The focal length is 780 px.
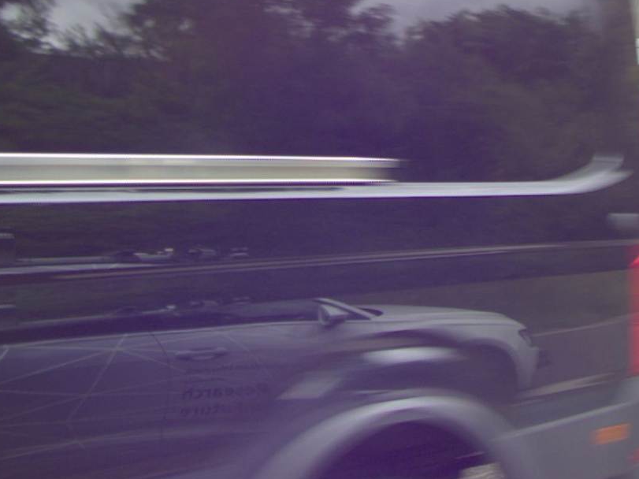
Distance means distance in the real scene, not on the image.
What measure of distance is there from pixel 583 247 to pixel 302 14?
3.62 feet

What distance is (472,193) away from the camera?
210 cm

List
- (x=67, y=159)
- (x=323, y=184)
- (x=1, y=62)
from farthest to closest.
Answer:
(x=323, y=184) > (x=67, y=159) > (x=1, y=62)

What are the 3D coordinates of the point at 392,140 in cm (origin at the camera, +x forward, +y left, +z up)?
(199, -19, 25)

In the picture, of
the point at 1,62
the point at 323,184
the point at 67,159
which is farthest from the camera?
the point at 323,184

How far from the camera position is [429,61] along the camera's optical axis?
2.18 m

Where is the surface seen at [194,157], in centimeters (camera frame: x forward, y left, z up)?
(181, 29, 18)

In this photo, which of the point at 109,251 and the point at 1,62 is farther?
the point at 109,251

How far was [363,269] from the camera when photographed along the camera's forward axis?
2.01 m

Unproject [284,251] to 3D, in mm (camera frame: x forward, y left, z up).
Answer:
(1945, 85, -26)

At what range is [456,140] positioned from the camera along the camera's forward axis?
2150 millimetres

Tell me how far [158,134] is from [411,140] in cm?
71

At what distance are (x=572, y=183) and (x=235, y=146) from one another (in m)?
1.11

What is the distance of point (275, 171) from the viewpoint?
6.17ft

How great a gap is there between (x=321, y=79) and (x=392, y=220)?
410mm

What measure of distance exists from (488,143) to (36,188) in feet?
3.94

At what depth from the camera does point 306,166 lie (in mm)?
1937

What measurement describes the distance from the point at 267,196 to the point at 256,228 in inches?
3.1

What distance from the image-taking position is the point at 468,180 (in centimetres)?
216

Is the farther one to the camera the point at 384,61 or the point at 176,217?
the point at 384,61

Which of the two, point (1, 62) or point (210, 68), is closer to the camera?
point (1, 62)

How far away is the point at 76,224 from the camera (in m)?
1.62

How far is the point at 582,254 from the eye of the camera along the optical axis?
237 cm
